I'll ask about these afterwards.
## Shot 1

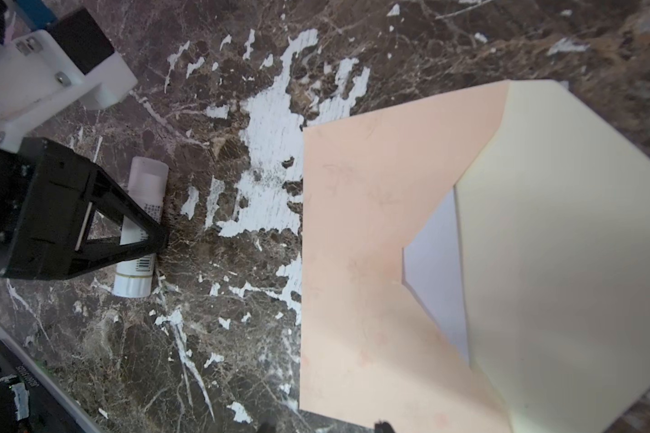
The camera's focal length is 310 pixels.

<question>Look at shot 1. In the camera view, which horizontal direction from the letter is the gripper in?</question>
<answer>left</answer>
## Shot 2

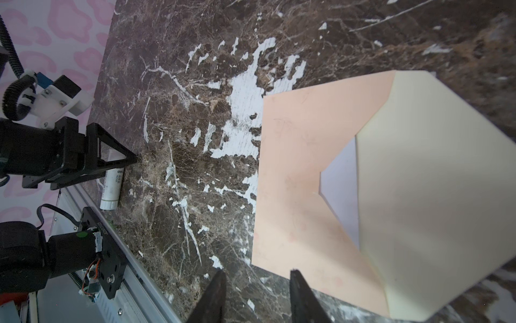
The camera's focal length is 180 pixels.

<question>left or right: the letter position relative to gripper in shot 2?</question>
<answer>right</answer>
